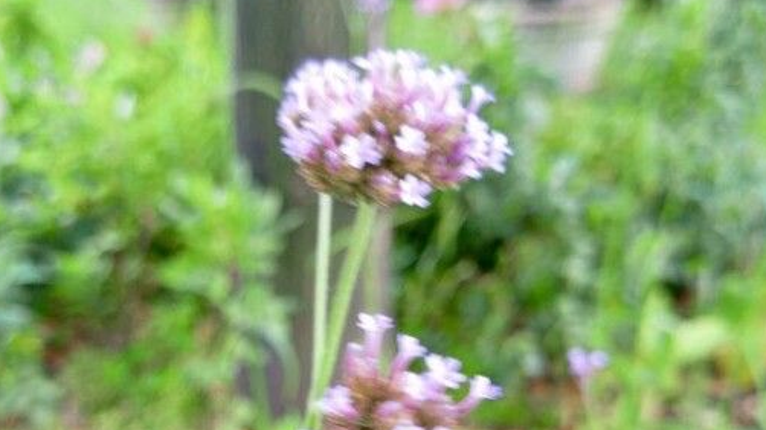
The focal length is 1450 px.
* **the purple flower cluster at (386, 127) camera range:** 35.4cm.
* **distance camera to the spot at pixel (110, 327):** 72.6cm.
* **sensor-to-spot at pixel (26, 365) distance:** 64.5cm.
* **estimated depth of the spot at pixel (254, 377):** 65.4cm.
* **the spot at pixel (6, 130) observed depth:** 69.1cm.
